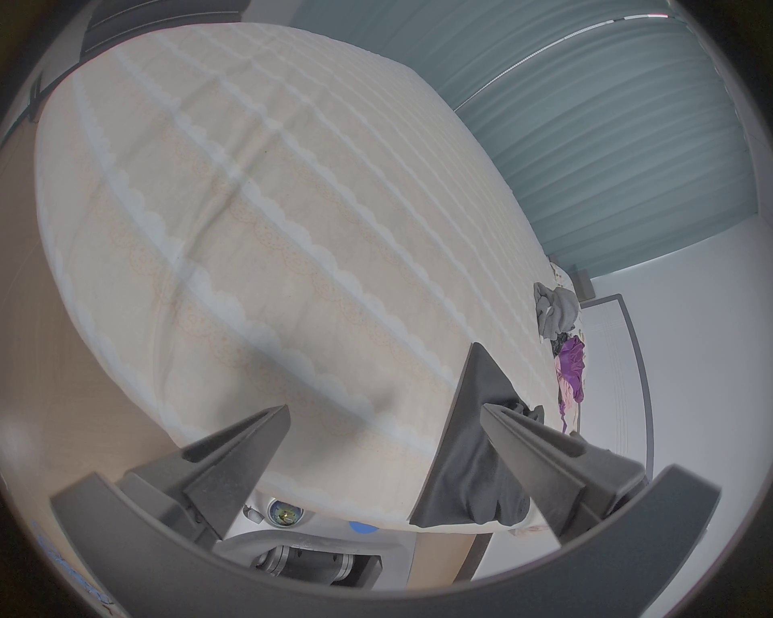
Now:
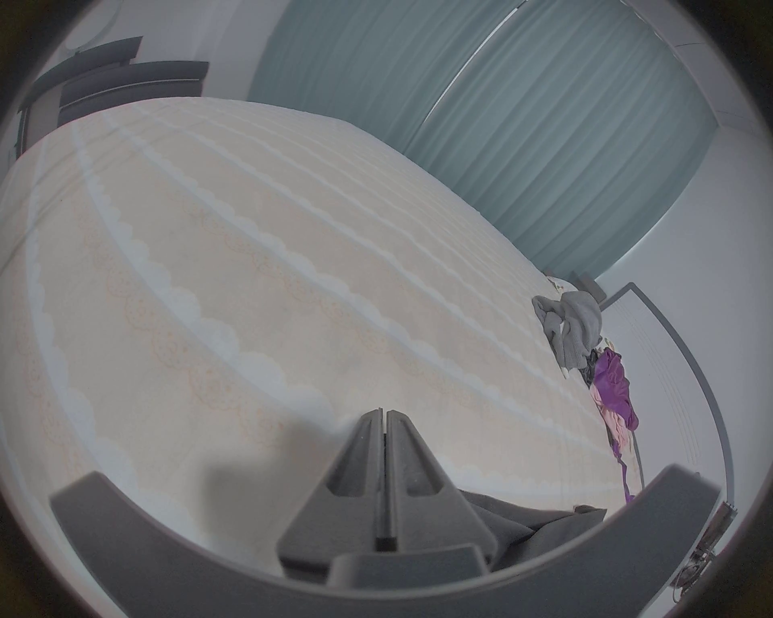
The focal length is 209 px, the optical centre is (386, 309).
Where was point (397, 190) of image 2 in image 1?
[467, 181]
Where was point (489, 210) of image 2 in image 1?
[518, 188]
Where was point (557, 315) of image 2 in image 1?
[547, 300]
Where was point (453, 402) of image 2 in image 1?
[494, 331]
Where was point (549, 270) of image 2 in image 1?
[554, 256]
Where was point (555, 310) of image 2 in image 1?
[547, 296]
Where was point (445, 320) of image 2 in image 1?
[493, 291]
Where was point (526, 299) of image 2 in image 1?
[530, 283]
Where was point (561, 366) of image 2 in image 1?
[540, 334]
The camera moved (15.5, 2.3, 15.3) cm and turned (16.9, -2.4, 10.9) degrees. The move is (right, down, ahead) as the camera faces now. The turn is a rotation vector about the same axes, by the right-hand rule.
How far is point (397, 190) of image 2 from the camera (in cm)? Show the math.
In image 1: (467, 181)
Lens distortion: too large to triangulate
Estimated depth ~ 38.5 cm
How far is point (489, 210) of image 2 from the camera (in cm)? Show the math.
In image 1: (518, 188)
Lens distortion: too large to triangulate
Estimated depth ~ 125.5 cm
